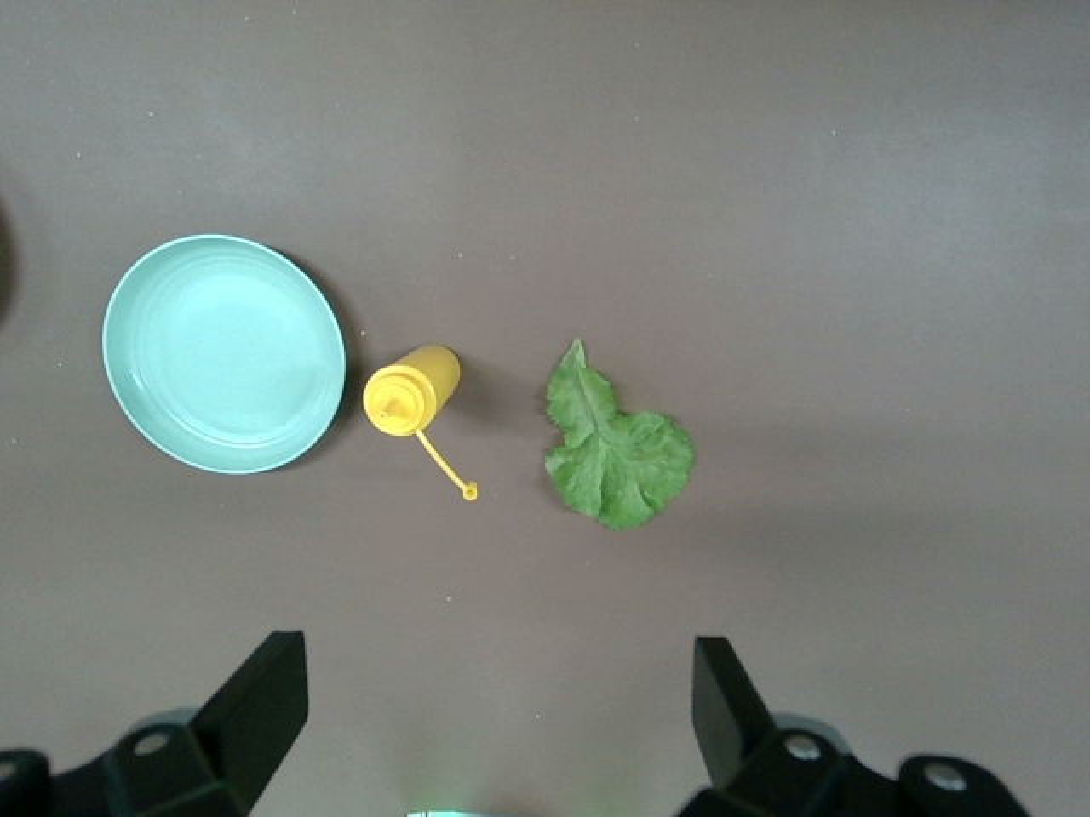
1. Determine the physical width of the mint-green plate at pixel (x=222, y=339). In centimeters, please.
About 19.9 cm across.
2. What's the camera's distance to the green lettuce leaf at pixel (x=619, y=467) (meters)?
The depth is 0.576 m.
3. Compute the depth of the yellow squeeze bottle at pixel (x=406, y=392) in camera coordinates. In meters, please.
Its depth is about 0.415 m.
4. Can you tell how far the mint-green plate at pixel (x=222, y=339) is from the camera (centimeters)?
That's 55.5 cm.
